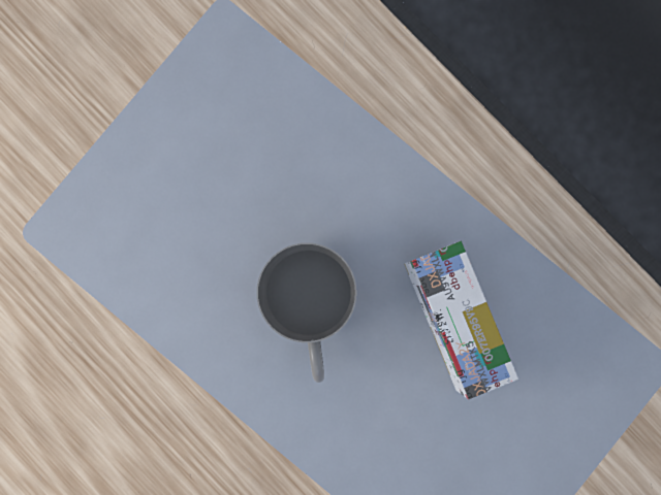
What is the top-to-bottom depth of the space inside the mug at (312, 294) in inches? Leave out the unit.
2.9
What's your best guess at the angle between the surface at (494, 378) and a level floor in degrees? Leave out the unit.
0
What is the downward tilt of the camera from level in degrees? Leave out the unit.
87
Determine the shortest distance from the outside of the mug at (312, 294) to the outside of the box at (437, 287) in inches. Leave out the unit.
2.0
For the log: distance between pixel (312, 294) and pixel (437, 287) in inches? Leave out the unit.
4.8
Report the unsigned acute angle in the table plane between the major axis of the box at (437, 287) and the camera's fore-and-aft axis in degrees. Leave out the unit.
27
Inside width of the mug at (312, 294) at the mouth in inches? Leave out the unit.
3.1
